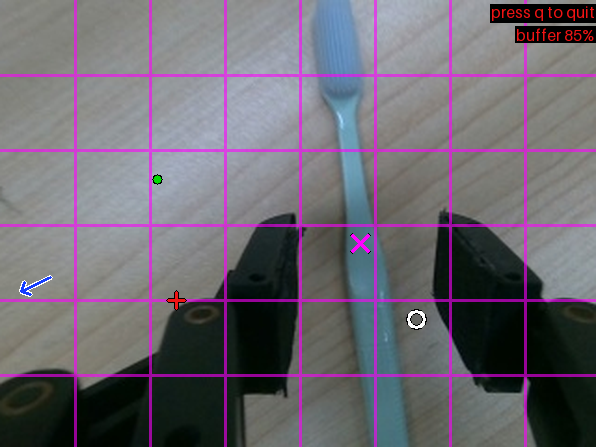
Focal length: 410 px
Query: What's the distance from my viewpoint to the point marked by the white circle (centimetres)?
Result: 13.1
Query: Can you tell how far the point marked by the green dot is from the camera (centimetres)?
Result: 12.9
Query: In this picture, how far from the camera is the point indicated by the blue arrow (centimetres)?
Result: 13.7
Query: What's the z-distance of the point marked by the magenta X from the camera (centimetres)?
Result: 12.5
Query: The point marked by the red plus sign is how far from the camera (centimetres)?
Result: 13.5
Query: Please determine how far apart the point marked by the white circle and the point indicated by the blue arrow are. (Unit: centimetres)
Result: 13.0
